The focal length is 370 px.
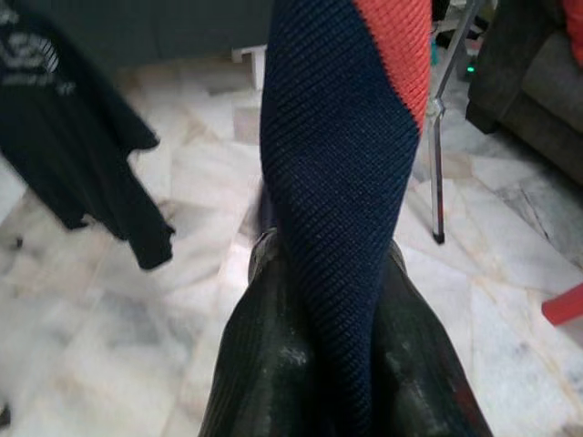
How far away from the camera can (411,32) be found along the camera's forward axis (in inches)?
2.18

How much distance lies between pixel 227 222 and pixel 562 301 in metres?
0.86

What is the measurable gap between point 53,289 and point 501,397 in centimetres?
103.7

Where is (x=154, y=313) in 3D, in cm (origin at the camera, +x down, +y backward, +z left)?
(22.0, -83.3, 32.5)

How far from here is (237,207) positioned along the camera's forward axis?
105.0 centimetres

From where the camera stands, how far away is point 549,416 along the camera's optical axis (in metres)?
0.77

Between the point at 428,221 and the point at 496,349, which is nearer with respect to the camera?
the point at 496,349

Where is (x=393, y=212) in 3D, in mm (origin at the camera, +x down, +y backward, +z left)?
(-1, -60, -16)

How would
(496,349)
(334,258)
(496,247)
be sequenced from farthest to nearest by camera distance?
(496,247), (496,349), (334,258)

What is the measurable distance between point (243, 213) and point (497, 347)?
717mm

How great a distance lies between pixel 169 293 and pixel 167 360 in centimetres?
15.6

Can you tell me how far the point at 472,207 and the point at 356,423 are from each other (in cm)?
119.0

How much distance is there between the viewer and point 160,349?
785mm

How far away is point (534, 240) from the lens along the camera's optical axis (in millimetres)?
1049

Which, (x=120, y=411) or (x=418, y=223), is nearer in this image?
(x=120, y=411)

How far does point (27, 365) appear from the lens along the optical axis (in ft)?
2.48

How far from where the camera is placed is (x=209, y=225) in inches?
39.37

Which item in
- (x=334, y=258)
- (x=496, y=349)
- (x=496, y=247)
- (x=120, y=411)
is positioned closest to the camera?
(x=334, y=258)

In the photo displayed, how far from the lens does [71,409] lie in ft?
2.33

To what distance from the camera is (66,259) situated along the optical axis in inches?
35.42

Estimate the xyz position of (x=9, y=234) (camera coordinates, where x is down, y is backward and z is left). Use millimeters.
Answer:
(43, -920, 729)

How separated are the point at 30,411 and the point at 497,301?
1061mm

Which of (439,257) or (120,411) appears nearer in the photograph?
(120,411)
